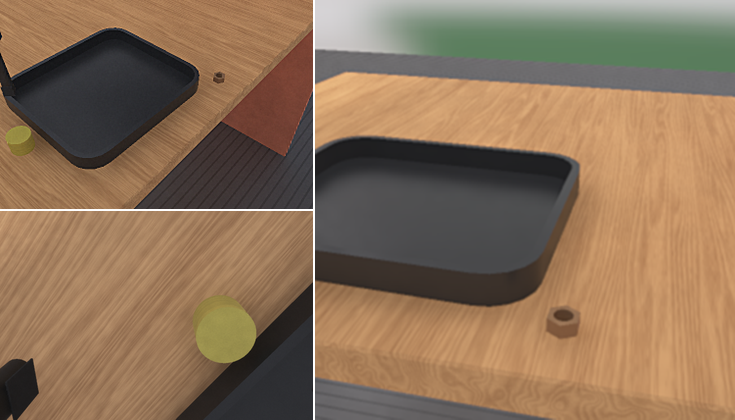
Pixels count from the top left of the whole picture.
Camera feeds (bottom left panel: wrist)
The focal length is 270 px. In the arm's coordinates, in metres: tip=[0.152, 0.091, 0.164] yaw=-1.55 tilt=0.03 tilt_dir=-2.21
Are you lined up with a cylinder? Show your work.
Cylinder: pixel (224, 329)
Spot straight below the gripper: (174, 313)
Gap right in the picture ≈ 0.028 m
Gap up in the picture ≈ -0.002 m
Picture right, in the arm's axes = (cos(yaw), sin(yaw)) = (cos(-1.55), sin(-1.55)) = (0.021, -1.000)
Picture up, in the arm's axes = (-sin(yaw), cos(yaw)) = (1.000, 0.021)
Move = gap right × picture right + gap up × picture up = 0.028 × (0.021, -1.000) + (-0.002) × (1.000, 0.021) = (-0.001, -0.028) m
Target = tip + move = (0.152, 0.091) + (-0.001, -0.028) = (0.151, 0.063) m
Length of the move = √((-0.001)² + (-0.028)²) = 0.028 m
Lined up (within 0.02 m)? 0.028 ≥ 0.02, so no
